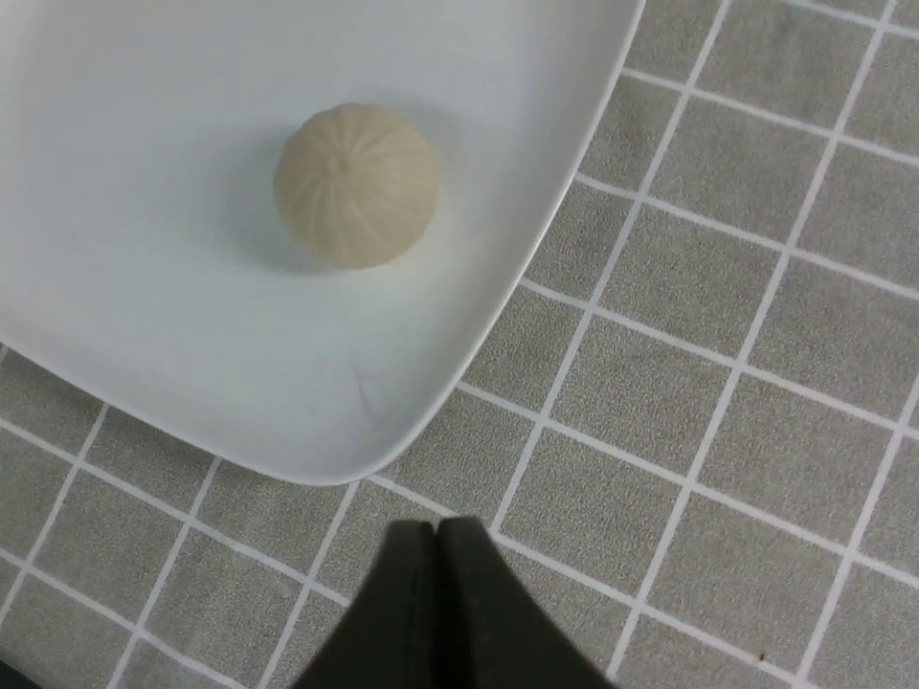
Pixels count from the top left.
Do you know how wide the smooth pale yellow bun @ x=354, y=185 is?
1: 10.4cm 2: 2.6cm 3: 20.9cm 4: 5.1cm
4
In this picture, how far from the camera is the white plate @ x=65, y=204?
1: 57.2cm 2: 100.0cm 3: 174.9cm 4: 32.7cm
4
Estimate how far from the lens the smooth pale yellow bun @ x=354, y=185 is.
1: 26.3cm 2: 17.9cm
1
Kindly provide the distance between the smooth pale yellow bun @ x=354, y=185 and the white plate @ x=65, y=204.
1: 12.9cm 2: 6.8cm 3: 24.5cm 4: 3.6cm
1
